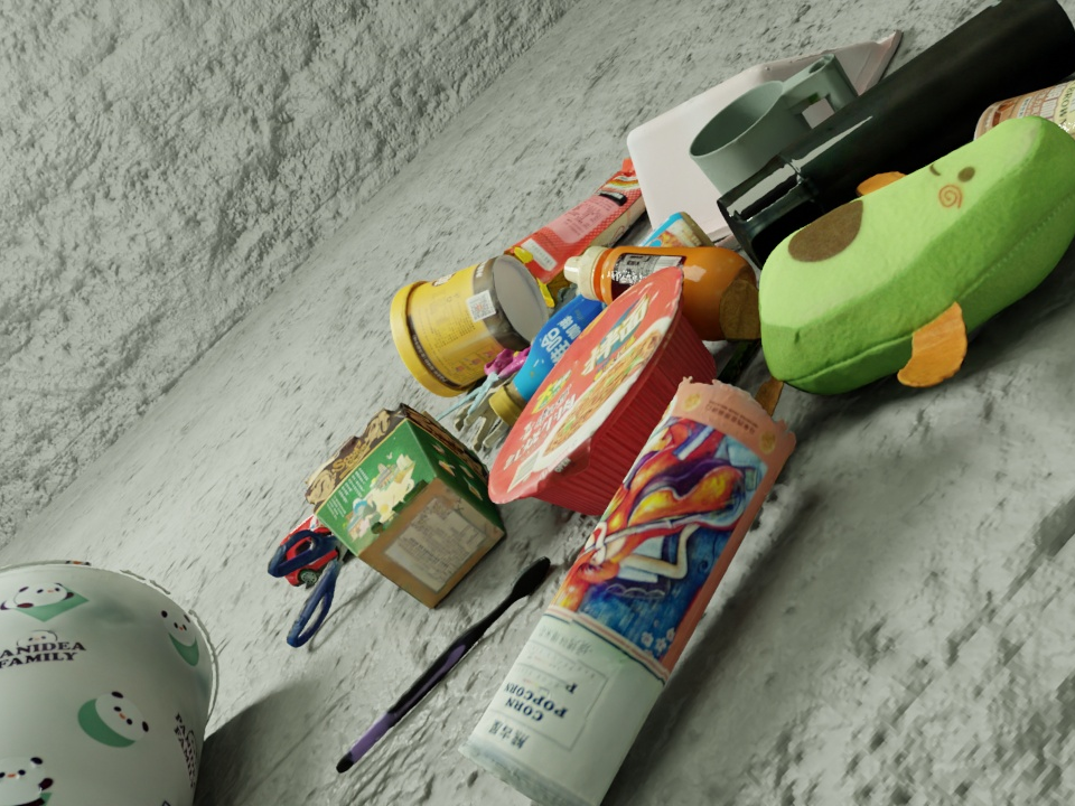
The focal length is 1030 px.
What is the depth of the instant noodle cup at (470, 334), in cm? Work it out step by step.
Edge pixels: (397, 351), (543, 291)
Real size ≈ 15.2 cm
Size in the image = sqrt((543 - 397)^2 + (351 - 291)^2) = 158 px
Distance = focal length * real size / size in the image = 1030 * 15.2 / 158 = 99.1 cm
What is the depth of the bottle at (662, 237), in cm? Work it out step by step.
Edge pixels: (490, 408), (695, 223)
Real size ≈ 22.1 cm
Size in the image = sqrt((695 - 490)^2 + (408 - 223)^2) = 276 px
Distance = focal length * real size / size in the image = 1030 * 22.1 / 276 = 82.5 cm
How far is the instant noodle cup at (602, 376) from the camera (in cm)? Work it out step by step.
Edge pixels: (682, 269), (491, 498)
Real size ≈ 19.5 cm
Size in the image = sqrt((682 - 491)^2 + (498 - 269)^2) = 298 px
Distance = focal length * real size / size in the image = 1030 * 19.5 / 298 = 67.4 cm
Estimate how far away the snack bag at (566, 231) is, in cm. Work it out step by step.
Edge pixels: (521, 263), (634, 166)
Real size ≈ 15.5 cm
Size in the image = sqrt((634 - 521)^2 + (263 - 166)^2) = 149 px
Distance = focal length * real size / size in the image = 1030 * 15.5 / 149 = 107.1 cm
